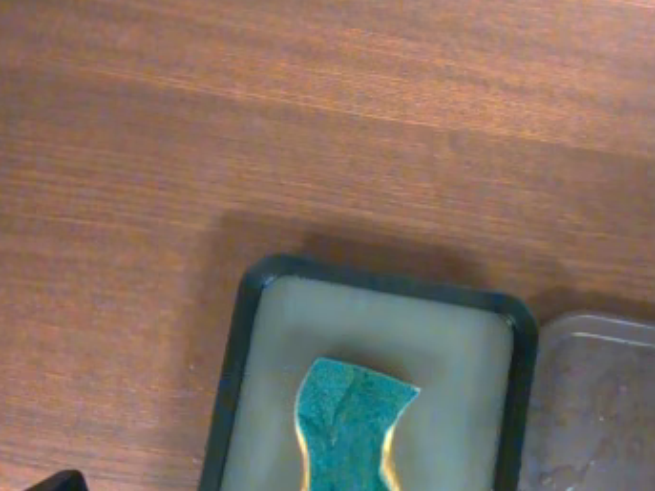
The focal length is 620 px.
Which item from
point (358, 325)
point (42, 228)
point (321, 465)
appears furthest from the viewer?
point (42, 228)

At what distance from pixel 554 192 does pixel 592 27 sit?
14.1 cm

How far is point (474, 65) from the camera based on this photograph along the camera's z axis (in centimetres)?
46.9

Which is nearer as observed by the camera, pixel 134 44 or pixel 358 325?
pixel 358 325

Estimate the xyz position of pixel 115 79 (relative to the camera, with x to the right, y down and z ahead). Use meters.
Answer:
(-0.151, -0.120, 0.479)

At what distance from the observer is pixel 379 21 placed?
1.579ft

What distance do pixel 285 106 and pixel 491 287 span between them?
7.87 inches

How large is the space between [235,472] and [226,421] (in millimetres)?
33

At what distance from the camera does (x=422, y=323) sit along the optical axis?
1.361 ft

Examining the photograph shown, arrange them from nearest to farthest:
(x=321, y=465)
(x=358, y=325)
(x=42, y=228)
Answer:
1. (x=321, y=465)
2. (x=358, y=325)
3. (x=42, y=228)

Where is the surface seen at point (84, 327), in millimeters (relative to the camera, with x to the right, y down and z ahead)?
(-160, 56, 433)

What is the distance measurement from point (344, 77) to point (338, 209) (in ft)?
0.34

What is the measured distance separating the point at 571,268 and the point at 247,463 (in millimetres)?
259

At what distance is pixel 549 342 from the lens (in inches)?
16.06

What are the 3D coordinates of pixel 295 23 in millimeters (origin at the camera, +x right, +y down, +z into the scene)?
(-22, -167, 484)

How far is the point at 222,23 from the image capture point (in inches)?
19.17

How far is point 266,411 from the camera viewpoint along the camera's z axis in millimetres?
406

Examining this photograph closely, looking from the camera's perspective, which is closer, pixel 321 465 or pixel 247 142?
pixel 321 465

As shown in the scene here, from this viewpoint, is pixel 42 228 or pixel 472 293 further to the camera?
pixel 42 228

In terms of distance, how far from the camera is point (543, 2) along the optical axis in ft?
1.57

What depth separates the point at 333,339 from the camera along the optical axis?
416 mm

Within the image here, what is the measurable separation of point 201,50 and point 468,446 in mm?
343

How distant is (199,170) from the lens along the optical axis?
1.504 feet
